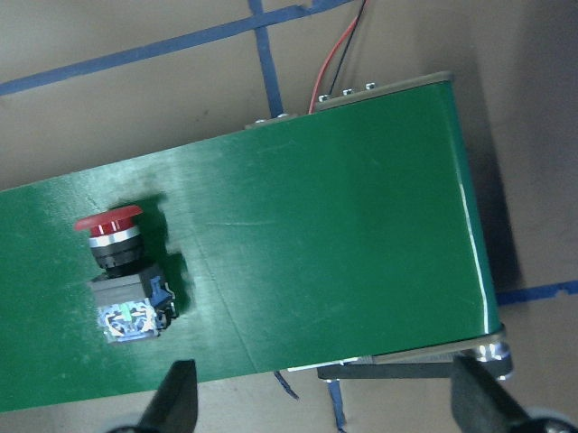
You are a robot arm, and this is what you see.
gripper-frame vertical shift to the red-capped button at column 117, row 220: Up: 45 mm
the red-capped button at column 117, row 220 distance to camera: 251 mm
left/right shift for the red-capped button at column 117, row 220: Left: 115 mm
